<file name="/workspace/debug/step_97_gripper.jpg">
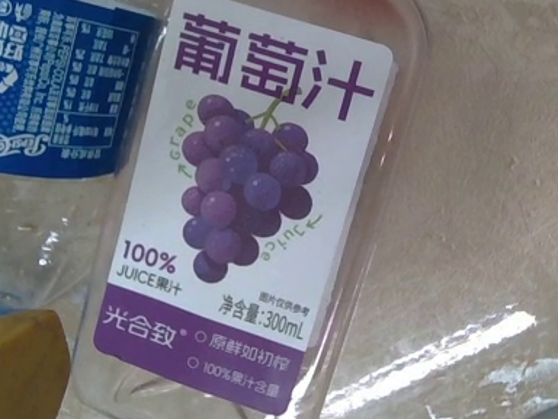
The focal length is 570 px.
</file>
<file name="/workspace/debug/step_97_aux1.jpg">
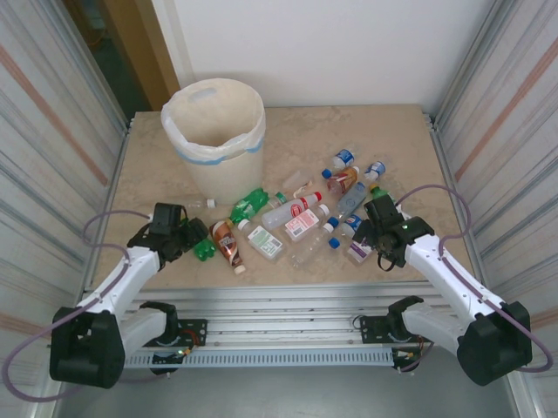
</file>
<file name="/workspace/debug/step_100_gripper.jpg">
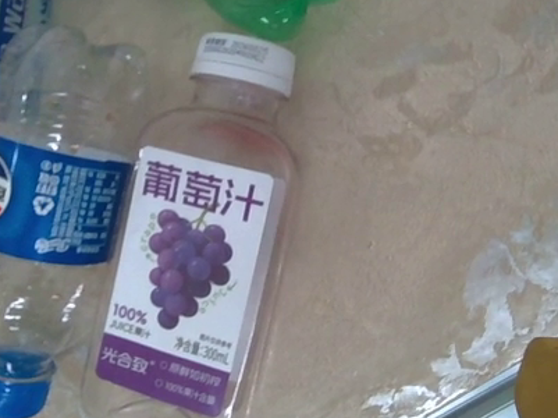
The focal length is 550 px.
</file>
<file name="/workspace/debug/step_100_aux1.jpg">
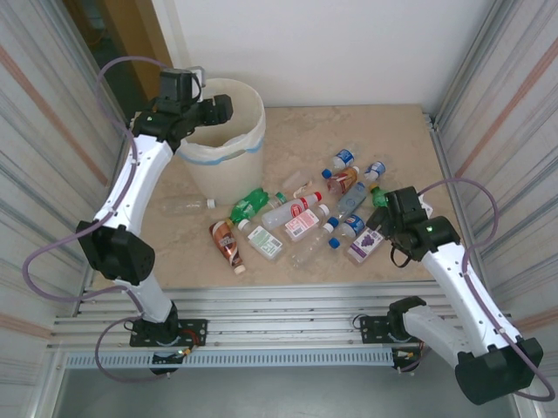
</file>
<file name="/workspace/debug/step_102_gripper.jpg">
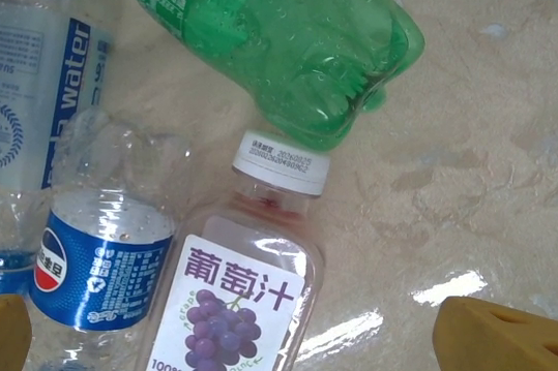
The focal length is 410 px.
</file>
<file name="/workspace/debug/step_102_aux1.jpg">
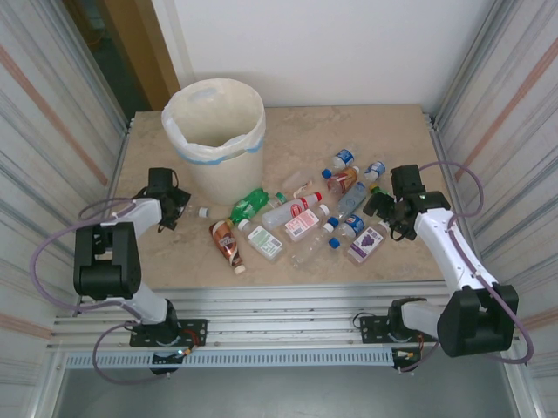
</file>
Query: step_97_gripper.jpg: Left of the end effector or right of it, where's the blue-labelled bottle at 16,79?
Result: left
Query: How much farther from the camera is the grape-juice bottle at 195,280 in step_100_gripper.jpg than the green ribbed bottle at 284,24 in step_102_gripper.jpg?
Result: 7.1 centimeters
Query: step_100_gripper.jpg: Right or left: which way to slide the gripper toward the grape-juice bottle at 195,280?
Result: left
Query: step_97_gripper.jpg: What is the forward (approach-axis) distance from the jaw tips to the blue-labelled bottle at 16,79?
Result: 4.5 centimeters
